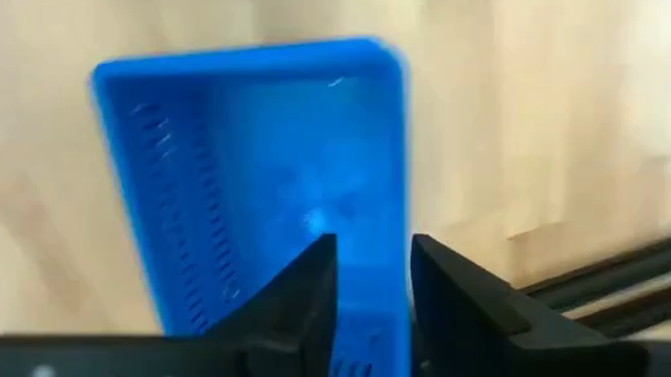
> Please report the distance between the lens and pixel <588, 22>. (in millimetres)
246 mm
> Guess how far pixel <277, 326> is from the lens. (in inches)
2.4 in
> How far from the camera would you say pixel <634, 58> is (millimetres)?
262 mm
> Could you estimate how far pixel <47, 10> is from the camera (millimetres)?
185 mm
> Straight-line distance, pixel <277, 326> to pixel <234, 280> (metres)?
0.185 m
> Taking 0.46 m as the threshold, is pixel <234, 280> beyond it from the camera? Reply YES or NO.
NO
